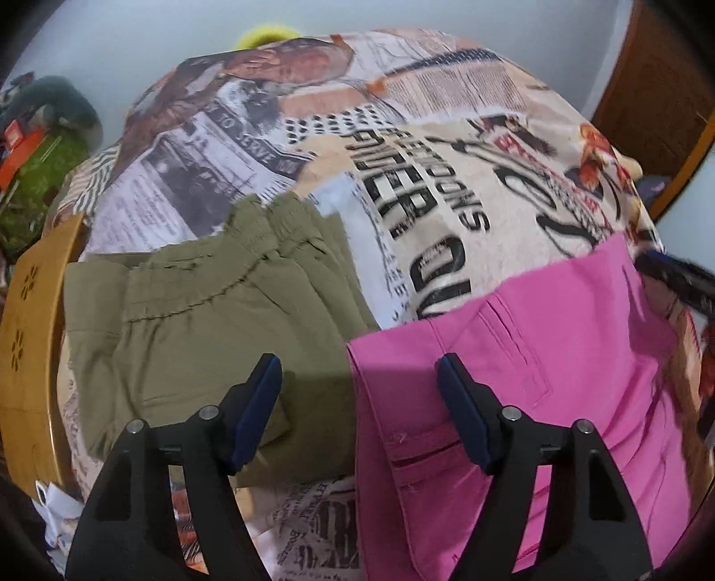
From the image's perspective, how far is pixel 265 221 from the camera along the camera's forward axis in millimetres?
176

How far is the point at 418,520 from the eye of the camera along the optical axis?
85mm

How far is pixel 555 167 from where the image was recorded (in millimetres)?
247

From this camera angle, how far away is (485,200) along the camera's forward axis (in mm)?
165

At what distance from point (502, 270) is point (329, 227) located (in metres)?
0.121

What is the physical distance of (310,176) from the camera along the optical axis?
235 millimetres

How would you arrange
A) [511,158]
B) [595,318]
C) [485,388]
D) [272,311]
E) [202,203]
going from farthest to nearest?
[202,203] → [511,158] → [272,311] → [595,318] → [485,388]

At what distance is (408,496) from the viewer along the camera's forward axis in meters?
0.091

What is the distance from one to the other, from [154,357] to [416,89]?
407mm

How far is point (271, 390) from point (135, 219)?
0.267 metres

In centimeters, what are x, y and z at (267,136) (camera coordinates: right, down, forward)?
(-11.0, -18.1, 28.2)

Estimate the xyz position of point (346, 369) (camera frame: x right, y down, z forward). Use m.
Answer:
(-0.007, 0.043, 0.140)

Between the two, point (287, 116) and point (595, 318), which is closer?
point (595, 318)

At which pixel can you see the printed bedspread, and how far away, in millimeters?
(416, 188), 178 millimeters

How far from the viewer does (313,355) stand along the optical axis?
14.9 cm

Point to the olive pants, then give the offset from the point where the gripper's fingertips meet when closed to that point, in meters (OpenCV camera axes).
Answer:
(201, 322), offset (-0.108, -0.011, 0.035)

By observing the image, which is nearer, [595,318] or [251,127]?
[595,318]

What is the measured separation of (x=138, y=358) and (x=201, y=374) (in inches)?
2.49

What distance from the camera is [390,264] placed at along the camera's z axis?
0.587 ft
